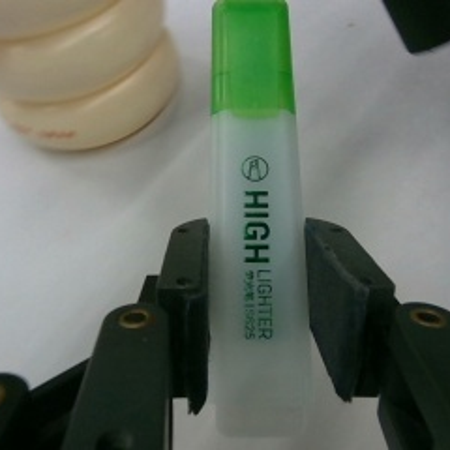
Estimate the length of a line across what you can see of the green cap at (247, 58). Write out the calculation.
Physical span ~ 2.0 cm
Opposite edges: (212, 58), (289, 58)
Span in pixels = 289 - 212 = 77 px
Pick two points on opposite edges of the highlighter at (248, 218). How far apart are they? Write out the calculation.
Physical span ~ 2.1 cm
Opposite edges: (210, 218), (302, 218)
Span in pixels = 302 - 210 = 92 px
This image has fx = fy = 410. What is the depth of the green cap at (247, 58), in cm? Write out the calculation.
Distance = focal length * physical span / span in pixels = 410 * 2.0 / 77 = 10.6 cm
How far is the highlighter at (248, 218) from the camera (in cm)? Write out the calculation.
Distance = focal length * physical span / span in pixels = 410 * 2.1 / 92 = 9.4 cm
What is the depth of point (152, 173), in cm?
21.0
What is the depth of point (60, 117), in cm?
19.0
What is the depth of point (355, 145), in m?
0.205
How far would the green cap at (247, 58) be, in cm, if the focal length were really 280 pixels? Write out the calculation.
Distance = focal length * physical span / span in pixels = 280 * 2.0 / 77 = 7.3 cm
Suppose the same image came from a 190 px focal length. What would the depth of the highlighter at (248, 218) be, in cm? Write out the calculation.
Distance = focal length * physical span / span in pixels = 190 * 2.1 / 92 = 4.3 cm
